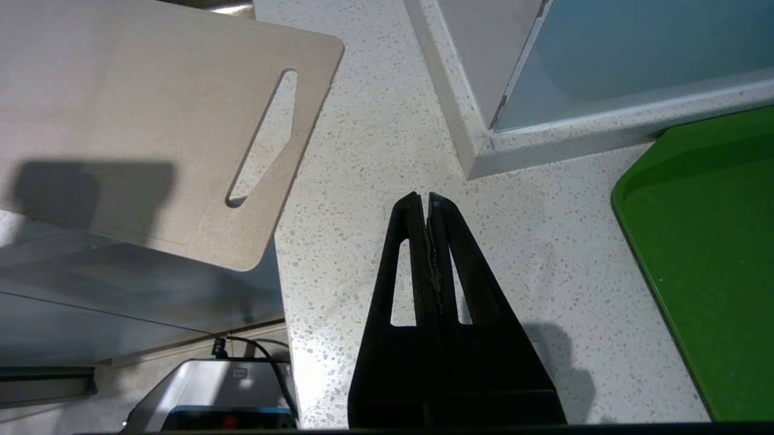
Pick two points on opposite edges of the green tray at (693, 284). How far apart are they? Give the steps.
Real size ≈ 18.9 cm
Endpoints: (693, 124), (693, 375)
Size in the image = 375 − 124 = 251 px
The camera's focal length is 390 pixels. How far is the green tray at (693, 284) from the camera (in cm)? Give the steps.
Depth = focal length × real size / size in the image = 390 × 18.9 / 251 = 29.4 cm
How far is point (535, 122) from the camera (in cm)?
28.0
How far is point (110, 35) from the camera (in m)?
0.383
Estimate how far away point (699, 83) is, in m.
0.277
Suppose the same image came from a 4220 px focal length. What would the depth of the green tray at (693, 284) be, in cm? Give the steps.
Depth = focal length × real size / size in the image = 4220 × 18.9 / 251 = 317.8 cm
